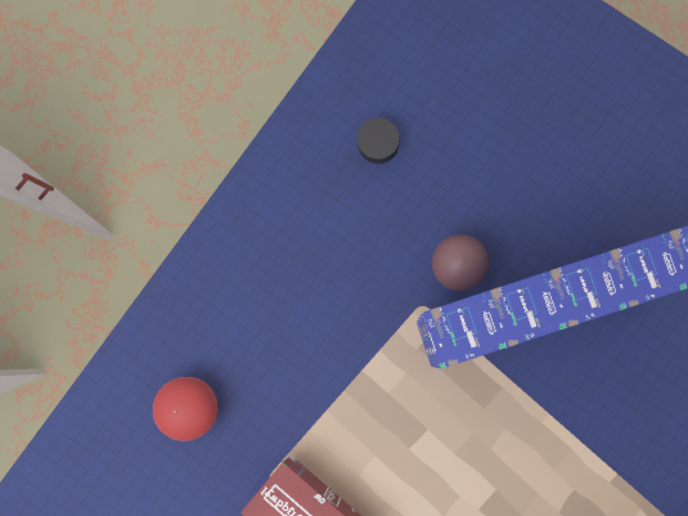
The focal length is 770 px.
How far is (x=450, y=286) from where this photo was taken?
2.921ft

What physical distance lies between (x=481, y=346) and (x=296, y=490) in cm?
28.6

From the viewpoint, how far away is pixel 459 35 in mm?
974

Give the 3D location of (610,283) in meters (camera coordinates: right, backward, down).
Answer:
(0.253, -0.716, 0.024)

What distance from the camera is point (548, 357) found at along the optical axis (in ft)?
3.003

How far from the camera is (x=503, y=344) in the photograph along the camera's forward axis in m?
0.716

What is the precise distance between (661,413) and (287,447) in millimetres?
452

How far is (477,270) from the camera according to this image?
87.6 centimetres

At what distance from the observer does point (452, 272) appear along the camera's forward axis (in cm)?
87.5

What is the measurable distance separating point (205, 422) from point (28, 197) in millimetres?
780

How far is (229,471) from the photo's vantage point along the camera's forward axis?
3.029 feet

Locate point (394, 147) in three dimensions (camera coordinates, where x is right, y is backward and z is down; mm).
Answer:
(61, -936, -134)

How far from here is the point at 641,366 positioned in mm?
907
